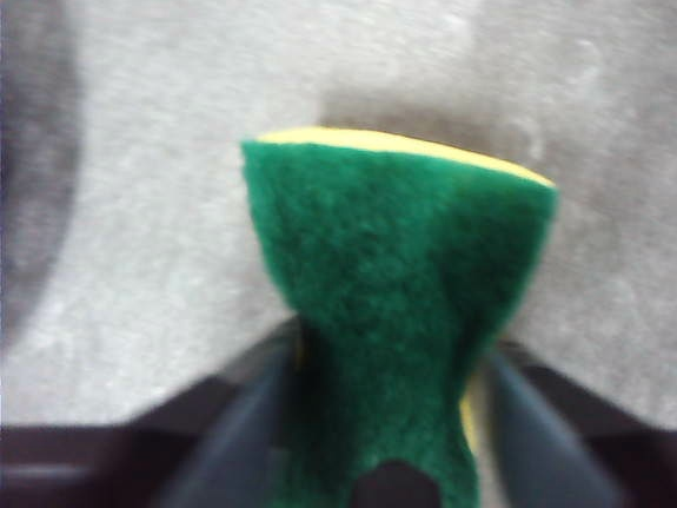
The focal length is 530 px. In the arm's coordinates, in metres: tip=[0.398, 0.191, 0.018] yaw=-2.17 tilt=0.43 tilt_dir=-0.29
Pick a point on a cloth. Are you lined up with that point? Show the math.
Cloth: at (399, 296)
Spot straight below the gripper: (385, 326)
Error right in the picture: about 0.006 m
Error up in the picture: about 0.010 m
Picture right, in the arm's axes = (cos(yaw), sin(yaw)) = (cos(-2.17), sin(-2.17)) = (-0.564, -0.826)
Picture up, in the arm's axes = (-sin(yaw), cos(yaw)) = (0.826, -0.564)
Move = error right * picture right + error up * picture up = 0.006 * (-0.564, -0.826) + 0.010 * (0.826, -0.564) = (0.005, -0.011) m
New position = tip + move = (0.398, 0.191) + (0.005, -0.011) = (0.403, 0.180) m
Length of the move = sqrt(0.005^2 + (-0.011)^2) = 0.012 m
Lined up (within 0.02 m)? 0.012 < 0.02, so yes
